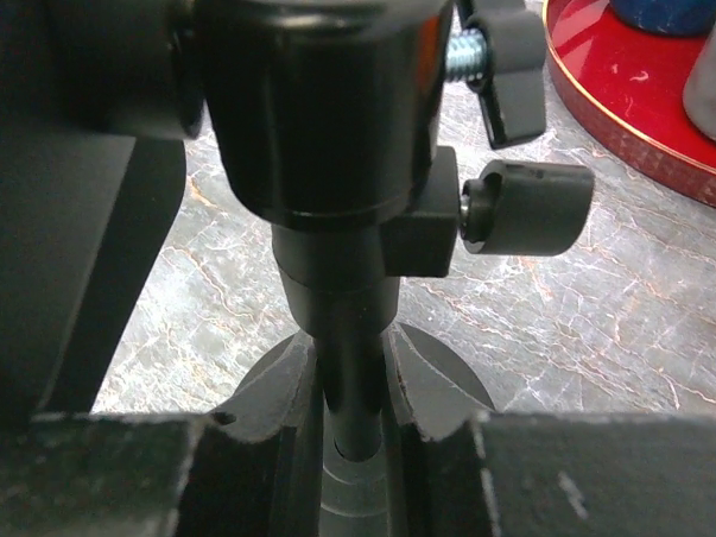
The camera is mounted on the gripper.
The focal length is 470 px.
Less than 100 millimeters from the camera: is that where the surface at [283, 308] is? (Y/N) Answer: N
Which has the larger distance to the camera, the surface at [475, 354] or the surface at [125, 95]? Answer: the surface at [475, 354]
How far is the surface at [187, 93] from where the picture was taken (mm)? Answer: about 52 millimeters
Based on this photo, what's the distance between the surface at [125, 95] and the surface at [84, 67] (mm)? Answer: about 5 millimeters
Camera-to-surface at [227, 459] range (mm)? Answer: about 44 millimeters
From this vantage point, how far off is the surface at [374, 438] (mm)? Answer: about 137 millimeters
